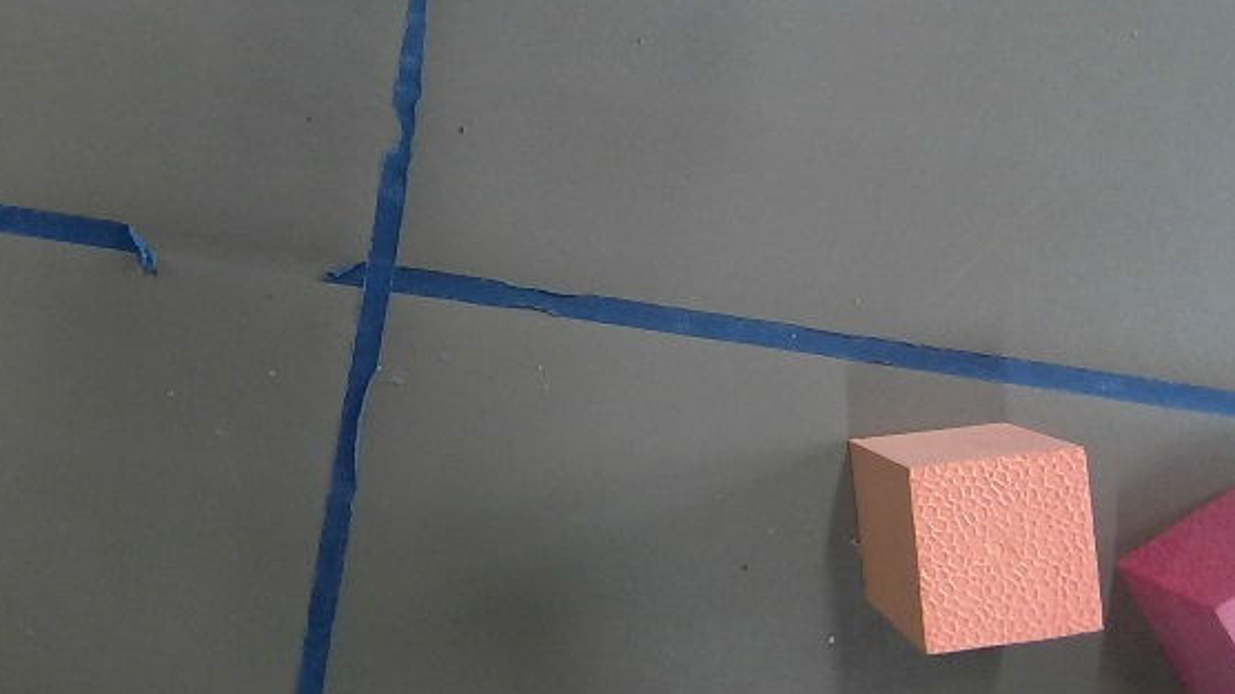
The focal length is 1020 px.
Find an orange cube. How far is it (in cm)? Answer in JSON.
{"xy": [974, 515], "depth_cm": 32.7}
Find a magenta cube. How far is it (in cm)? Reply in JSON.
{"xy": [1231, 588], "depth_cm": 34.1}
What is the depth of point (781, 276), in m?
0.383
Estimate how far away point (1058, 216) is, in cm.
39.2
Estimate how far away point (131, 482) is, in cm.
36.4
